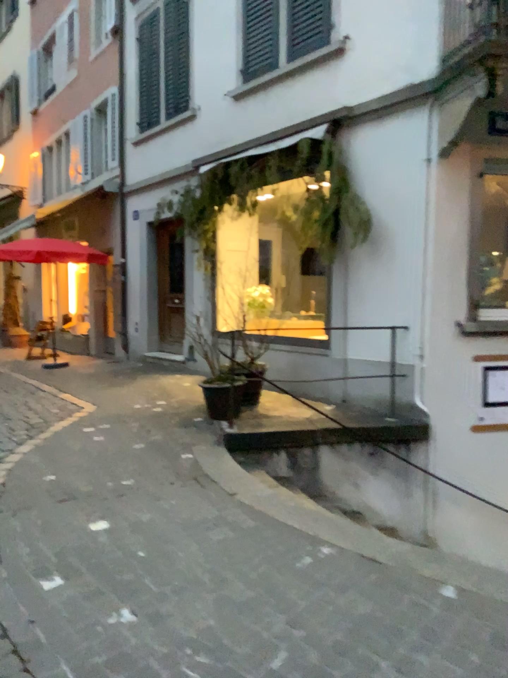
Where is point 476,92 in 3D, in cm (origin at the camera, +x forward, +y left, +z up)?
(439, -177, 189)

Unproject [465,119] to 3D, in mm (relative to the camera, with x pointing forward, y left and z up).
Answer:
(4477, -1720, 1716)

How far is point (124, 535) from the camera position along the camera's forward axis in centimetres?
305

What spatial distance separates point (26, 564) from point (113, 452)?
73.3 inches

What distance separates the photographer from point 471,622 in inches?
86.6

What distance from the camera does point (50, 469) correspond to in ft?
13.9

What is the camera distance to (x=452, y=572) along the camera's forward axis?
2.62 metres

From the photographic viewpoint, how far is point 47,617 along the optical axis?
2303 mm

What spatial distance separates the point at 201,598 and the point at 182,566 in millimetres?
305

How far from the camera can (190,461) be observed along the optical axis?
4438 mm

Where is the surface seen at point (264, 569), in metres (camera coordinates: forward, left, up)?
(2.64, -0.06, -1.14)

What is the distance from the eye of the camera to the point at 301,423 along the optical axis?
4.90 meters

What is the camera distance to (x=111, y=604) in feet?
7.81

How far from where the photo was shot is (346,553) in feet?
9.21

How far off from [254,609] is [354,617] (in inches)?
16.3
